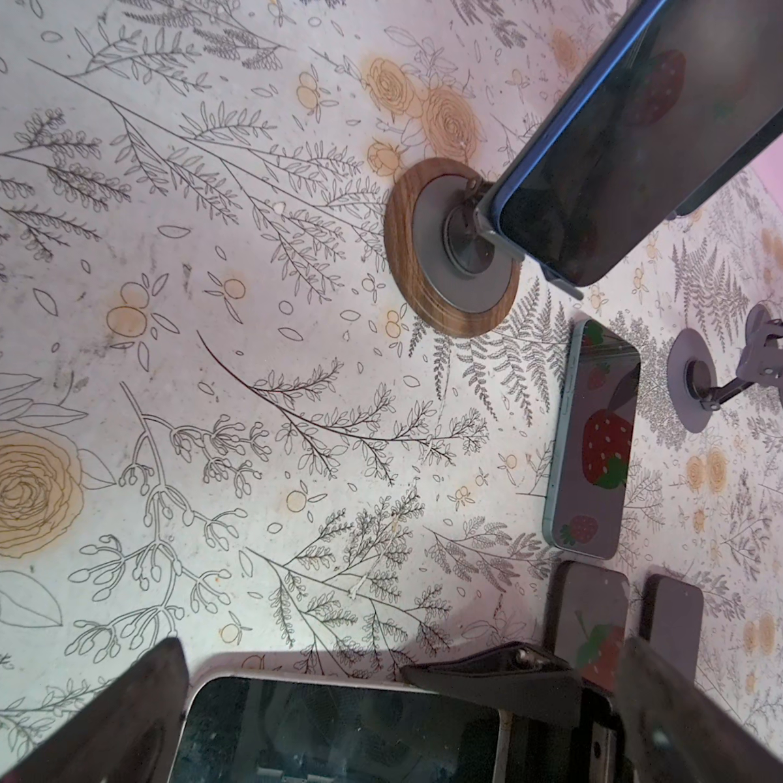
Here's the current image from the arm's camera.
Query: Which side of the image centre is crowded by the dark phone at (672,613), left or right?
Result: right
Query: Suppose someone pokes the dark phone at (672,613) so it slides right in the picture; does it go away from the centre or toward the centre of the frame?
Result: away from the centre
